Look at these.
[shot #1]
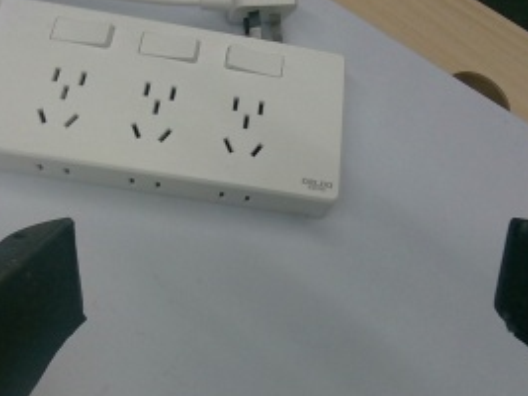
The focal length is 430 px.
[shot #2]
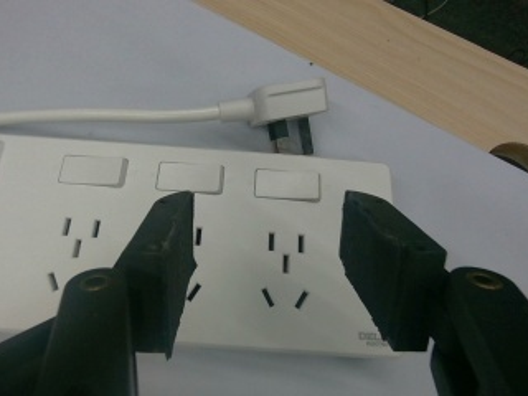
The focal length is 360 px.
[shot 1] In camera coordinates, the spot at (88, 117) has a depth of 20.0 cm.
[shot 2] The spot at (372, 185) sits 16.9 cm from the camera.
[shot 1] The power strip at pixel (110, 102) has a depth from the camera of 20.5 cm.
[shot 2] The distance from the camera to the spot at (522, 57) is 106.0 cm.
